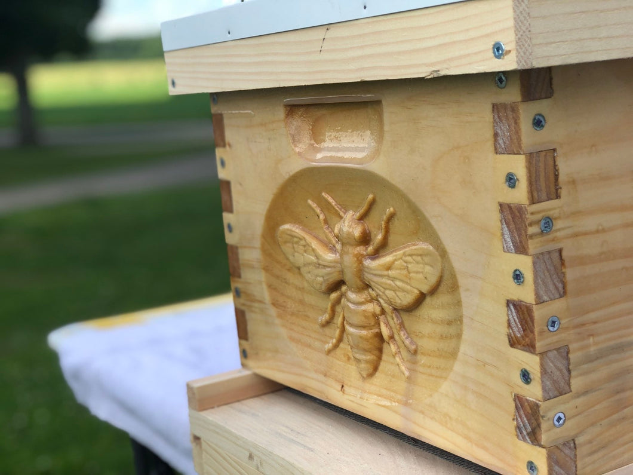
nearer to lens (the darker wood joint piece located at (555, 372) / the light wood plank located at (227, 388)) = darker wood joint piece
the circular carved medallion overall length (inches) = 7
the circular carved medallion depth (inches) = 35
